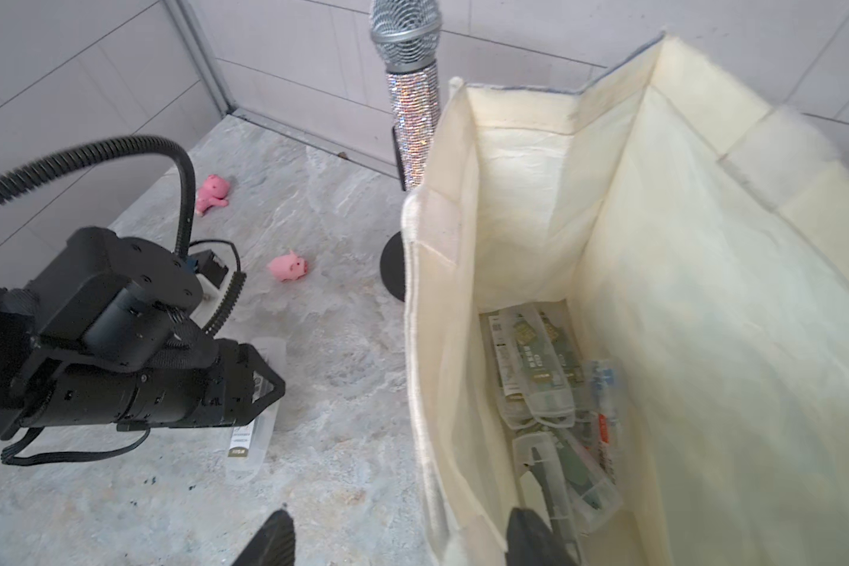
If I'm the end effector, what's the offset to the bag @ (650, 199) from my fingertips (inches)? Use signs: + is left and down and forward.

(-6.8, -0.9, +8.7)

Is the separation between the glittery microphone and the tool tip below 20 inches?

Yes

